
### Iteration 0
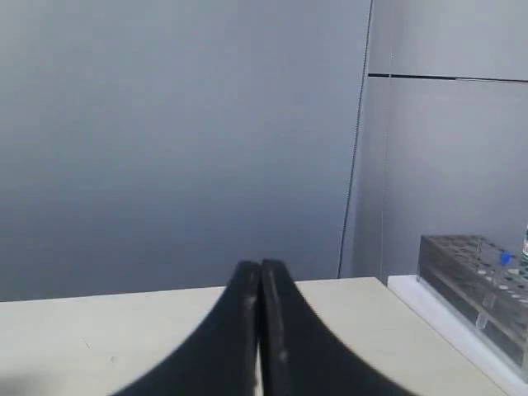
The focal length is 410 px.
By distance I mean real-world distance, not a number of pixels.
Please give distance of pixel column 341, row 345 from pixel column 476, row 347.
56.6 cm.
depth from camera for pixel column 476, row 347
53.8 cm.
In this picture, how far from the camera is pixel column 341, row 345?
7.5 cm.
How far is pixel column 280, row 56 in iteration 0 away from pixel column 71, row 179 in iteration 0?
47.7 cm.

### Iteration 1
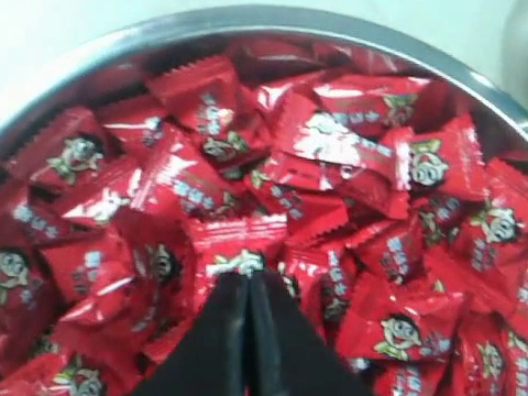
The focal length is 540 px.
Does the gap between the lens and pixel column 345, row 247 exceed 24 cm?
No.
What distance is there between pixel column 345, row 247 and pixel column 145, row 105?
8.1 cm.

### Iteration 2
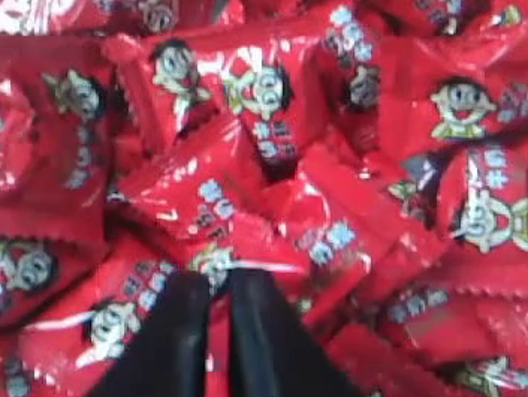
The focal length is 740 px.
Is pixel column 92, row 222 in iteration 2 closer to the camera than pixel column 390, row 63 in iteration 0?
Yes.
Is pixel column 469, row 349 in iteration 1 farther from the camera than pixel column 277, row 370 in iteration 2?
Yes.

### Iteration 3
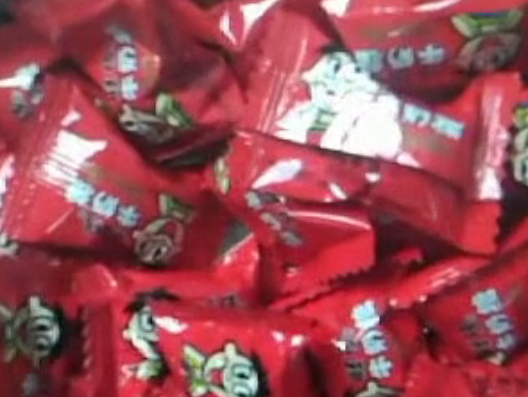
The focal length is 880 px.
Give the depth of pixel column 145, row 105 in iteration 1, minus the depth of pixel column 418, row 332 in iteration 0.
-40.4 cm.
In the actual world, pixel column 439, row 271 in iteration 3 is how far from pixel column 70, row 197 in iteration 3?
6.6 cm.
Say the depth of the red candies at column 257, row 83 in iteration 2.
15.1 cm.
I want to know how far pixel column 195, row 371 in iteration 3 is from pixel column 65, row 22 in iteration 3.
6.4 cm.
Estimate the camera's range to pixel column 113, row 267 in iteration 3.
16.1 cm.
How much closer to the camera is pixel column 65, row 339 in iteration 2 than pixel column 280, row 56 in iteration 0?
66.9 cm.
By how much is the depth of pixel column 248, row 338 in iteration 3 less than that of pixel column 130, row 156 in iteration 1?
2.3 cm.
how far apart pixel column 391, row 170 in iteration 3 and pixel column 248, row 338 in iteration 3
3.7 cm.
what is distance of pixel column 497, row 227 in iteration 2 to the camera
15.7 cm.
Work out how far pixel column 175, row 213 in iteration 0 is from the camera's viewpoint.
86.3 cm.
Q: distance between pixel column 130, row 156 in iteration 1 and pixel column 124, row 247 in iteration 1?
3.3 cm.
